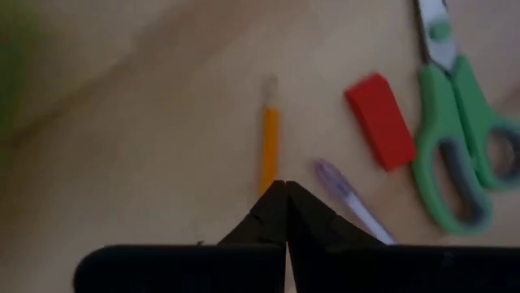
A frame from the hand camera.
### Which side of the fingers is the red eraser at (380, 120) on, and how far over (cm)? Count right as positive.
5.1

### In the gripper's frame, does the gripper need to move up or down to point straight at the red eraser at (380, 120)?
up

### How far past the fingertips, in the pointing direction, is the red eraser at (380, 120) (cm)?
3.5

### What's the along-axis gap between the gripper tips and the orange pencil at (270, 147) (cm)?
2.0

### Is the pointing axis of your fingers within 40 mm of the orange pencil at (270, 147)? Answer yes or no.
yes

